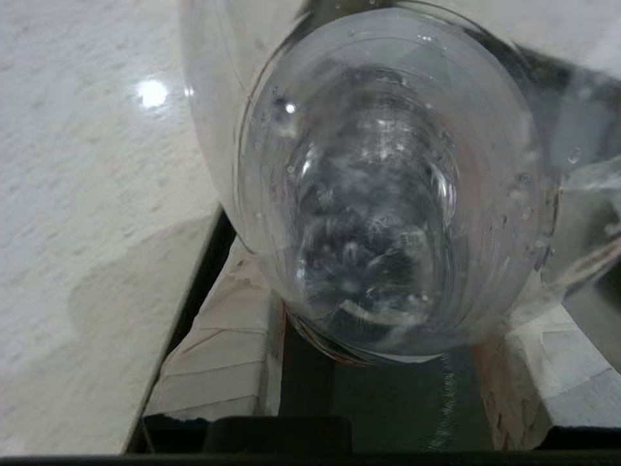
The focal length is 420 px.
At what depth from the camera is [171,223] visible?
7.80 inches

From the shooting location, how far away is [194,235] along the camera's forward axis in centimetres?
19.7

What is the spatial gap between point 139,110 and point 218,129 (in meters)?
0.040

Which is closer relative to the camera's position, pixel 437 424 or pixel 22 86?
pixel 437 424

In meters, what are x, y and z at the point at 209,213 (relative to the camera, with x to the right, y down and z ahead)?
(-0.047, -0.009, 0.198)

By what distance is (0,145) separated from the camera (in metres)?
0.206

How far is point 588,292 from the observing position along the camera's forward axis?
0.179m

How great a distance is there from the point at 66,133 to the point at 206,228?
3.22 inches

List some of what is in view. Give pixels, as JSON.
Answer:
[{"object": "bottle", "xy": [374, 213]}]

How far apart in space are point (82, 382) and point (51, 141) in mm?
113

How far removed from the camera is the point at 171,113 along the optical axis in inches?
8.06

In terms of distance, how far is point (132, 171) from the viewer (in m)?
0.202

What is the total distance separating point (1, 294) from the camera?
0.197 metres

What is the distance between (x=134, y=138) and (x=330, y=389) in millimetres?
148

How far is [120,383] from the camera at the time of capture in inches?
7.49

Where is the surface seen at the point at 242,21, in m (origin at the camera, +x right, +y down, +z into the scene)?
(-0.032, -0.101, 0.201)
